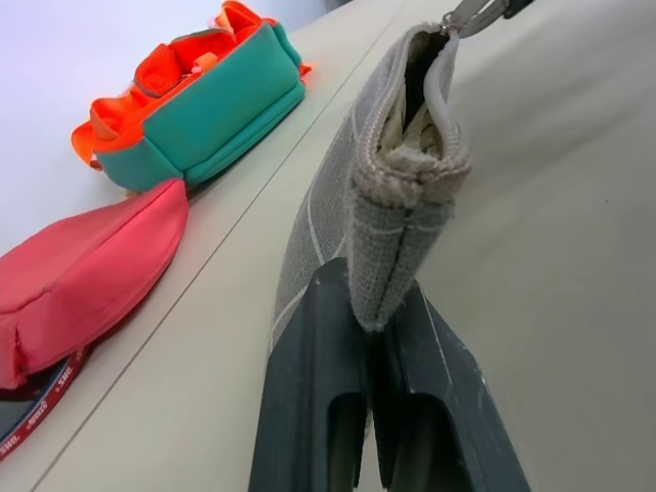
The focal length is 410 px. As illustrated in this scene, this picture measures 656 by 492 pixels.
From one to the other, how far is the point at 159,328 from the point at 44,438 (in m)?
0.092

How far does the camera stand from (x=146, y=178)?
1.286 feet

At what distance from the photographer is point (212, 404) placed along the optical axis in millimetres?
187

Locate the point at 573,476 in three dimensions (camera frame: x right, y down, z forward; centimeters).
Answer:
(6.2, 5.8, 9.8)

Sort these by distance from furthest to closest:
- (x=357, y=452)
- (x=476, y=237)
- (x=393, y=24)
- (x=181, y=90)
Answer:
(x=393, y=24)
(x=181, y=90)
(x=476, y=237)
(x=357, y=452)

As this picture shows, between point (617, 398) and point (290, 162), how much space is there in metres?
0.292

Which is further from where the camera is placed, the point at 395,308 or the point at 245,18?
the point at 245,18

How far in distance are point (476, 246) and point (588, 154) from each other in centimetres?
6.5

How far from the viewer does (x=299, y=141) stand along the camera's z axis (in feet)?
1.235

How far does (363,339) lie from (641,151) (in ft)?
0.535

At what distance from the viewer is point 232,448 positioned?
16.3 centimetres

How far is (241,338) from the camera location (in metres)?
0.212

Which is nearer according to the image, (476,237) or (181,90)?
(476,237)

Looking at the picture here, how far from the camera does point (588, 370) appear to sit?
113 mm

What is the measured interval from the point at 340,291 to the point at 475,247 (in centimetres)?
11.6

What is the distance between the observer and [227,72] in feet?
1.346

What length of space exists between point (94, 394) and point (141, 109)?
0.272 metres

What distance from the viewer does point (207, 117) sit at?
399mm

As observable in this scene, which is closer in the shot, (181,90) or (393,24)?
(181,90)

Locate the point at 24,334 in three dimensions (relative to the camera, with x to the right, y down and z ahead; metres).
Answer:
(-0.197, 0.058, 0.262)

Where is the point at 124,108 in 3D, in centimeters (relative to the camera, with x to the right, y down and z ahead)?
(-20.3, -14.1, 40.7)

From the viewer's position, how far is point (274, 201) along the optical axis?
0.310 meters

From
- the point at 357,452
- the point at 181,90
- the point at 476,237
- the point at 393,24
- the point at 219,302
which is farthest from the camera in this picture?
the point at 393,24
